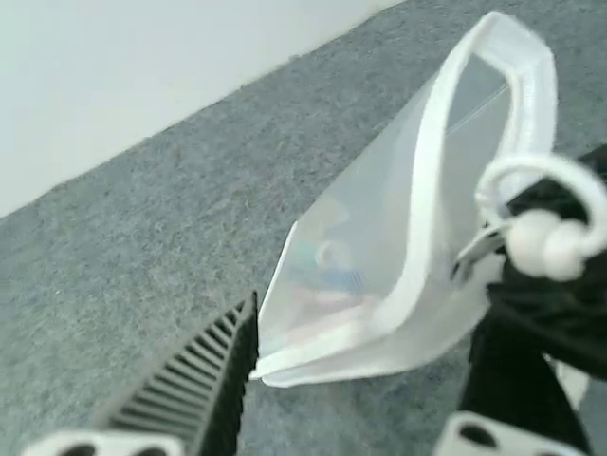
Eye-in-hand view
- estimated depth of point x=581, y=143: 335 mm
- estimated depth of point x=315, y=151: 405 mm
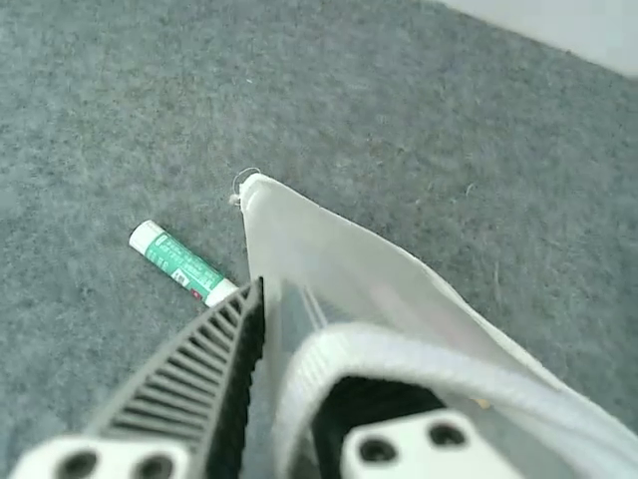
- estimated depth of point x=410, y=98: 373 mm
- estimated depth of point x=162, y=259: 286 mm
